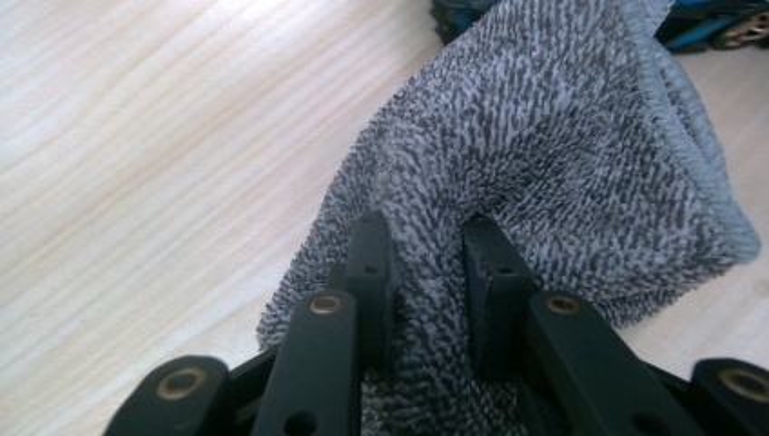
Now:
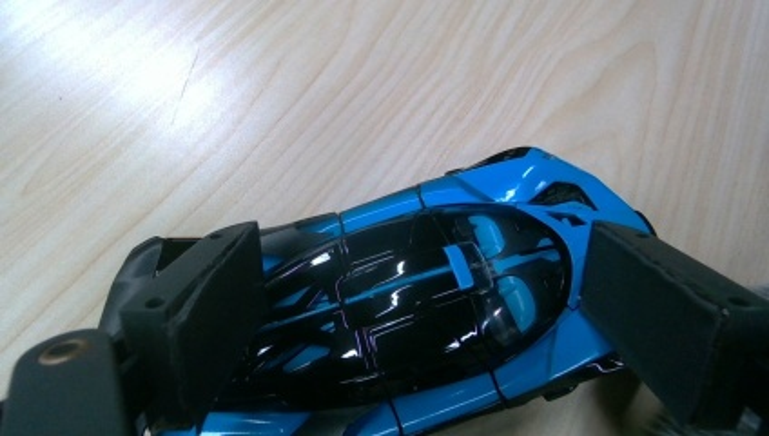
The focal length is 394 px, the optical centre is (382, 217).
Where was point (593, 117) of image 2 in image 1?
out of view
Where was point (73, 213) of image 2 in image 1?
out of view
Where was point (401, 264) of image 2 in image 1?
out of view
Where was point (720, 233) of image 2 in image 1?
out of view
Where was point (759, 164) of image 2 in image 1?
out of view
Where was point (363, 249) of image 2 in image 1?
out of view
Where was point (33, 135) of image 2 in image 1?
out of view
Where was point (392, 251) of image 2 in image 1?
out of view
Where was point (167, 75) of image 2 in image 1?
out of view
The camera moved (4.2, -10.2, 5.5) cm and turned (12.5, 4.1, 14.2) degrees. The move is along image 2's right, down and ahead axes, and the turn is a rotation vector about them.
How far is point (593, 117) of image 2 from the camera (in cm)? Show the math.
Same point in image 1: out of view, so can't triangulate
Depth by eye ≈ 15.3 cm
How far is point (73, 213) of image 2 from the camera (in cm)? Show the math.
Same point in image 1: out of view, so can't triangulate
Depth by eye ≈ 14.9 cm
